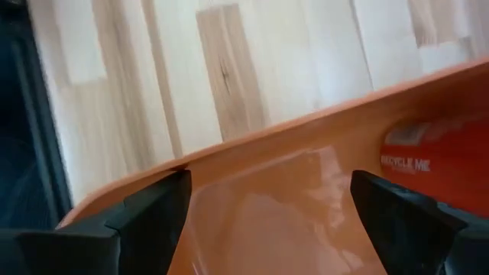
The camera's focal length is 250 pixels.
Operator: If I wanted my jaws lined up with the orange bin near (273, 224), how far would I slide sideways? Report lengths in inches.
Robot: Right: 0.4 inches.
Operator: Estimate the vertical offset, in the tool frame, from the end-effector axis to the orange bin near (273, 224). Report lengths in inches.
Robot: Down: 3.5 inches.
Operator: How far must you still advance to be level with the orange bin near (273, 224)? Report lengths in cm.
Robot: About 7.9 centimetres.
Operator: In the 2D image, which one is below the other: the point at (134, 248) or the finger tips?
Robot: The point at (134, 248).
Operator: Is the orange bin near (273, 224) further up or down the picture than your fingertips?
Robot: Down.
